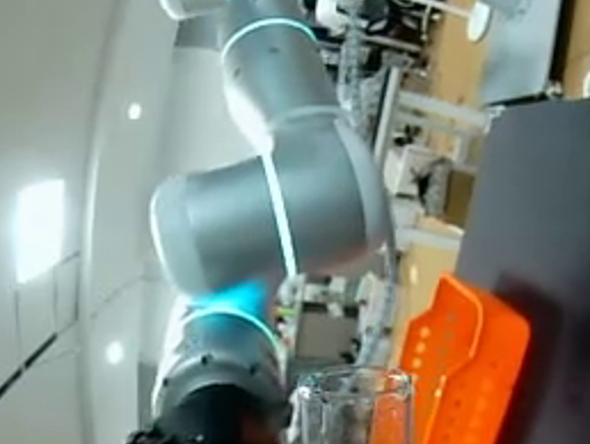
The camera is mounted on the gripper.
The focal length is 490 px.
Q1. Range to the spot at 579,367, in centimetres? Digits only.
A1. 34.5

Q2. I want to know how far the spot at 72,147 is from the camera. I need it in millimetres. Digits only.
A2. 3339

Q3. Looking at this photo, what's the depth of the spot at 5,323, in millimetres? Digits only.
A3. 2569

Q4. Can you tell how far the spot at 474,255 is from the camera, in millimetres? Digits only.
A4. 625

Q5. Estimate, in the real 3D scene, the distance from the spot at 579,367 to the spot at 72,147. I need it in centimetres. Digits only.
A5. 361.5

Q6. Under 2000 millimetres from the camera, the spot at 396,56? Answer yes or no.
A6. no

